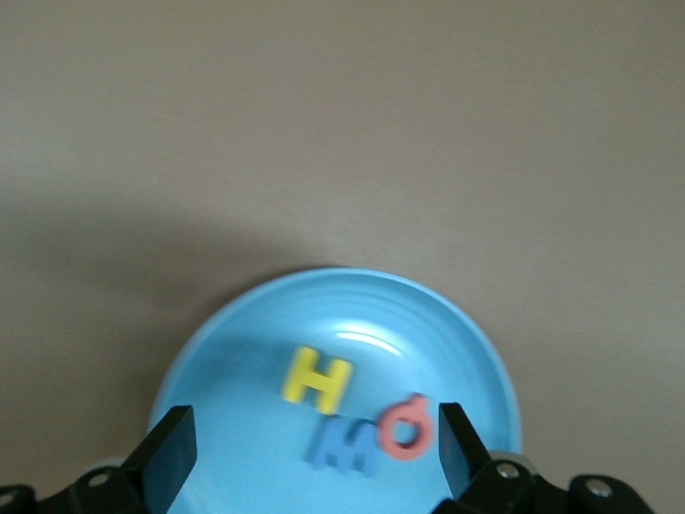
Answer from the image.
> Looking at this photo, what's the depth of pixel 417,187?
Around 249 millimetres.
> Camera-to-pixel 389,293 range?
Around 231 millimetres.
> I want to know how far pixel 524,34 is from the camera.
Around 257 millimetres.
